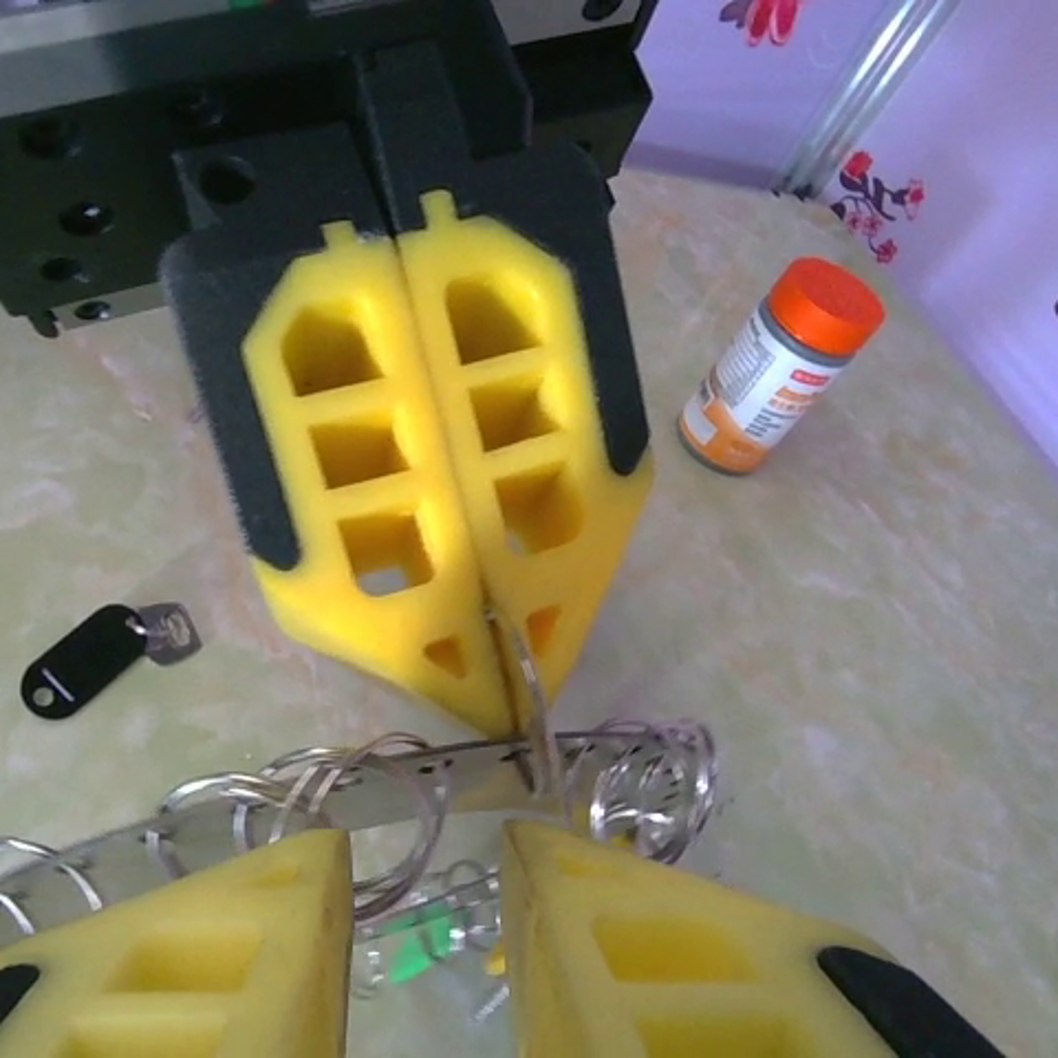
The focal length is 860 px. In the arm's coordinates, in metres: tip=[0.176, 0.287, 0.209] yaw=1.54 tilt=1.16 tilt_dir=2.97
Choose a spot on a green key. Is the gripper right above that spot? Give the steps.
Green key: at (406, 953)
Spot straight below the gripper: below the picture
Gap right in the picture ≈ 0.056 m
Gap up in the picture ≈ 0.042 m
Picture right, in the arm's axes = (cos(yaw), sin(yaw)) = (cos(1.54), sin(1.54)) = (0.031, 1.000)
Picture up, in the arm's axes = (-sin(yaw), cos(yaw)) = (-1.000, 0.031)
Move = gap right × picture right + gap up × picture up = 0.056 × (0.031, 1.000) + 0.042 × (-1.000, 0.031) = (-0.040, 0.057) m
New position = tip + move = (0.176, 0.287) + (-0.040, 0.057) = (0.136, 0.344) m
Length of the move = √((-0.040)² + 0.057²) = 0.070 m
Lined up (within 0.02 m)? 0.070 ≥ 0.02, so no
